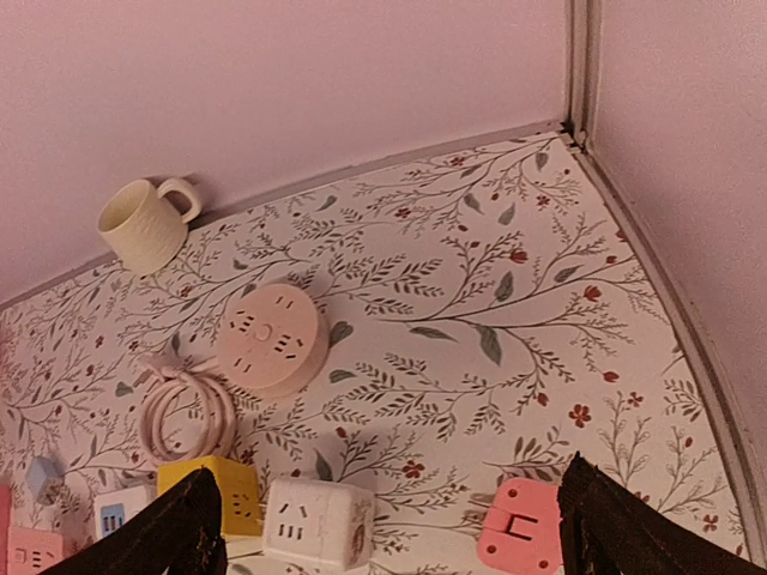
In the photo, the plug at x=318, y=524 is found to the left of the gripper.
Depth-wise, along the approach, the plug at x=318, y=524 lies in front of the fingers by 7.1 cm.
